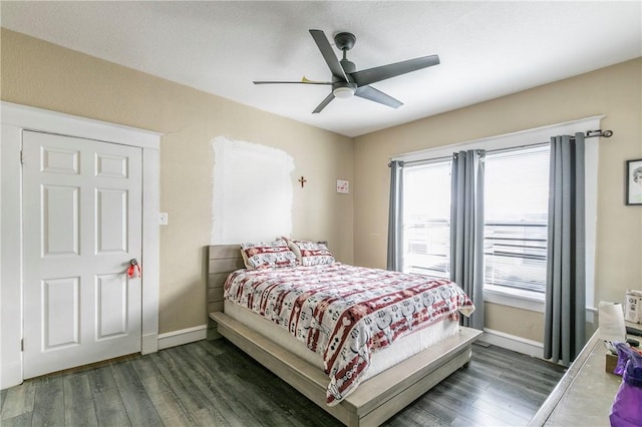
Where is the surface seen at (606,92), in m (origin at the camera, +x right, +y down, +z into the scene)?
(2.58, -1.09, 2.68)

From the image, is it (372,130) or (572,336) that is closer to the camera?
(572,336)

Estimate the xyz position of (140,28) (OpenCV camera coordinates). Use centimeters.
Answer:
(-137, -141, 226)

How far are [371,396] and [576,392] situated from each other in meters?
0.99

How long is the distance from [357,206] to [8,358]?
4182mm

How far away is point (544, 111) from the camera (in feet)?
9.94

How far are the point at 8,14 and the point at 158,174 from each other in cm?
149

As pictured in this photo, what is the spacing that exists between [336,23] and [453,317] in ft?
8.46

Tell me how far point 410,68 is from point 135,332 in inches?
132

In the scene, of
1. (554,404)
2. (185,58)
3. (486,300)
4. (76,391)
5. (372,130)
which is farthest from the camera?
(372,130)

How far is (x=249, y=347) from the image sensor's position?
2.69 meters

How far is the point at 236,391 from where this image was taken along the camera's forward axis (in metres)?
2.27

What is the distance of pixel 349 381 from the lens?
1.76m

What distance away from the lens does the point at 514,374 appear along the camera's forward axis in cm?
258

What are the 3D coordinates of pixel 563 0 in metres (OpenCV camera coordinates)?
(1.55, -1.36, 1.90)

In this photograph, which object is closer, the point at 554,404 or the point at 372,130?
the point at 554,404

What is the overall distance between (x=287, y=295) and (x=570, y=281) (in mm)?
2591

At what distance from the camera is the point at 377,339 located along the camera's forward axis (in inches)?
76.1

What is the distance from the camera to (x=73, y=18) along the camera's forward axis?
217 cm

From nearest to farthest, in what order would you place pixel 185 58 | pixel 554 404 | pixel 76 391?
pixel 554 404, pixel 76 391, pixel 185 58

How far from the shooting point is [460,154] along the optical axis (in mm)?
3527

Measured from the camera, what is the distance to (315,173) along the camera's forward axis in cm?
446

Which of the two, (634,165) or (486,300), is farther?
(486,300)
